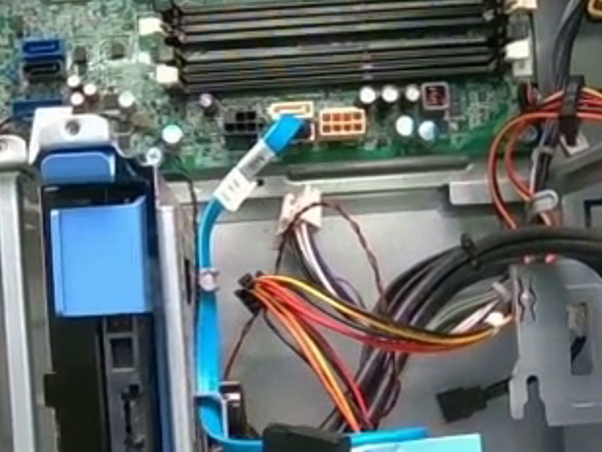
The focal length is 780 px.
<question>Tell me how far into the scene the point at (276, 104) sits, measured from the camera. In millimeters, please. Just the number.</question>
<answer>326</answer>
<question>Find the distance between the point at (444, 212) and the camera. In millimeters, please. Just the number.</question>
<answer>345</answer>
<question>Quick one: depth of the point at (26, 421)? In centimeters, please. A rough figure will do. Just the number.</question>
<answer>18</answer>
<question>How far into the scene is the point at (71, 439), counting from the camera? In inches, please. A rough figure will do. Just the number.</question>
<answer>7</answer>
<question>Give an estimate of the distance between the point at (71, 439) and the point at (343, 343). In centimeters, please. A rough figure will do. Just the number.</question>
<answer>14</answer>
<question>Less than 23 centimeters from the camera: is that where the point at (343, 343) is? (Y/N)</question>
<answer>N</answer>
